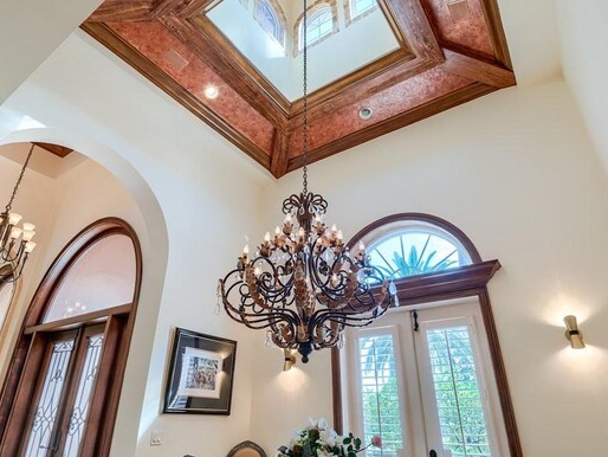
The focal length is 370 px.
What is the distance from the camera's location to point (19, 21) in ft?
5.73

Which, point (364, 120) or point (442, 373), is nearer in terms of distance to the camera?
point (442, 373)

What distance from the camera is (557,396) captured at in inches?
111

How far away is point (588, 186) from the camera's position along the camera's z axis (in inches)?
126

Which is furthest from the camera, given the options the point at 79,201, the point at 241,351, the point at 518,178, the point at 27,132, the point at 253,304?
the point at 79,201

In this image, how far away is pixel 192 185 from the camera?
171 inches

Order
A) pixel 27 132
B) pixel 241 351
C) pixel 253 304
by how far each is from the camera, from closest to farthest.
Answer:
1. pixel 253 304
2. pixel 27 132
3. pixel 241 351

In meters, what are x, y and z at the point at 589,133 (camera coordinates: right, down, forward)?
(2.46, -0.82, 3.25)

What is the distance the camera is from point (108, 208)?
485cm

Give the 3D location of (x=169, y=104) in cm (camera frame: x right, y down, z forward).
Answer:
(-146, -134, 400)

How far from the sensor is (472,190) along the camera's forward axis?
3794mm

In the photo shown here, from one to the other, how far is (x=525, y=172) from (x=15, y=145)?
254 inches

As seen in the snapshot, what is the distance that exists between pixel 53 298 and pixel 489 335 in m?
5.37

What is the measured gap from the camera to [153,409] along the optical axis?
3.26 meters

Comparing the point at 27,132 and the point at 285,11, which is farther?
the point at 285,11

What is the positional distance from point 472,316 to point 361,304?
169 cm

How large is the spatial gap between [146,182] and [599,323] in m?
4.15

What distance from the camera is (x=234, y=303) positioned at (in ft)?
14.5

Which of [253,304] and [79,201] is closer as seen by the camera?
[253,304]

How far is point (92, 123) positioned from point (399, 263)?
3.37 metres

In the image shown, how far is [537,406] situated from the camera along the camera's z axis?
2.87 meters

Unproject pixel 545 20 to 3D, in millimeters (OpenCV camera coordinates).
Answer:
(2023, -1737, 3160)

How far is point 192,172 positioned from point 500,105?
348 centimetres
